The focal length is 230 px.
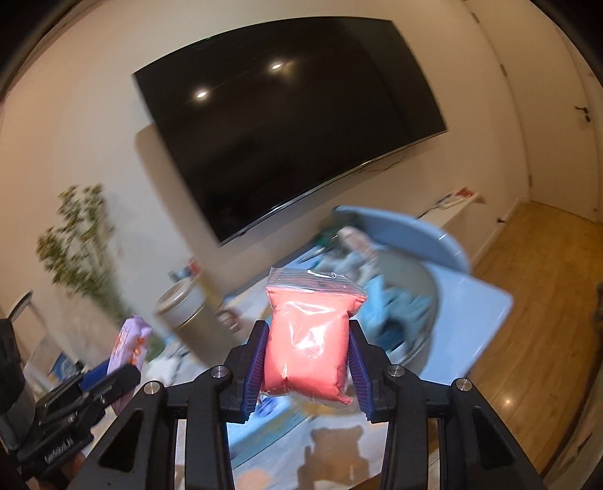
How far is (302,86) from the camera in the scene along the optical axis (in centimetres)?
47.8

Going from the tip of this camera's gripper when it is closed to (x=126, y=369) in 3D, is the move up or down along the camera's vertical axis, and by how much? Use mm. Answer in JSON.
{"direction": "down", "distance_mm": 30}

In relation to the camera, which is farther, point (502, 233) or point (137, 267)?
point (502, 233)

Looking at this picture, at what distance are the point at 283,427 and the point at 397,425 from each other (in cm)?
24.3

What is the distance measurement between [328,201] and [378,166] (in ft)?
0.793

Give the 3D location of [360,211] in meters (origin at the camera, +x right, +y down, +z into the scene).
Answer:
(0.139, -0.135, 0.544)

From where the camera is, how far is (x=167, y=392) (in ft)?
0.206

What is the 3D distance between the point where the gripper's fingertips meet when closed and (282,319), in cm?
3.4

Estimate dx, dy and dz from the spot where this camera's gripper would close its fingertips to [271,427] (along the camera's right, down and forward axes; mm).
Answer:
(-38, 151, 93)

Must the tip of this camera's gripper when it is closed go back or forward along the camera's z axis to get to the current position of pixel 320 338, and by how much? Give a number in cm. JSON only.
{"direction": "back", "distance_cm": 3.5}

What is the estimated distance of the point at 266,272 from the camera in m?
0.681

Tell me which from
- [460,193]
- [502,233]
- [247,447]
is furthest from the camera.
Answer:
[502,233]

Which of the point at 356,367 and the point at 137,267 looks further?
the point at 137,267

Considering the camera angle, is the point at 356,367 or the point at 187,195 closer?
the point at 356,367

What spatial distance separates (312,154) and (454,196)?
0.775 m

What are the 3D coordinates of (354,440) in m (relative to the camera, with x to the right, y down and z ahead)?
(0.057, 0.193, 0.202)

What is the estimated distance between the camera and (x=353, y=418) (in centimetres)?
22.5

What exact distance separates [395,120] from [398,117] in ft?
0.067

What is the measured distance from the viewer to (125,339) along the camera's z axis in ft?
0.444

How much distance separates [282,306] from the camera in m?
0.104

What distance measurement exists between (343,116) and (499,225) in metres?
1.574

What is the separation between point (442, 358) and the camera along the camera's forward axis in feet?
0.796

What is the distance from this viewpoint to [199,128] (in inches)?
16.98

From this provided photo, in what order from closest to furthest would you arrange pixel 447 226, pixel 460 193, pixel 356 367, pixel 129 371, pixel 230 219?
pixel 356 367 → pixel 129 371 → pixel 230 219 → pixel 447 226 → pixel 460 193

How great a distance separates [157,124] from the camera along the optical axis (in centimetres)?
38.8

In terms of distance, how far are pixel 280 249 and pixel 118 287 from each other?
1.680 feet

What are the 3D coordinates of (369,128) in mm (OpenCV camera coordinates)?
(197, -411, 582)
